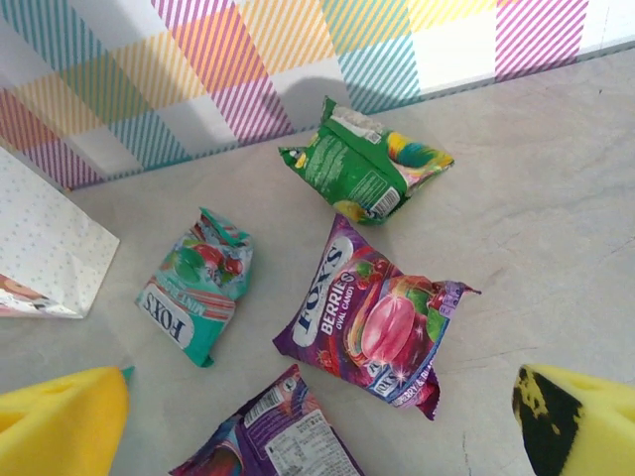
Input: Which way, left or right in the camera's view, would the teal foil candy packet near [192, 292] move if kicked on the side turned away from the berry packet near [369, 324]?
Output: right
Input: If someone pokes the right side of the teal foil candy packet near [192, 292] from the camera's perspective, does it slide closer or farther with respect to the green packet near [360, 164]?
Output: farther
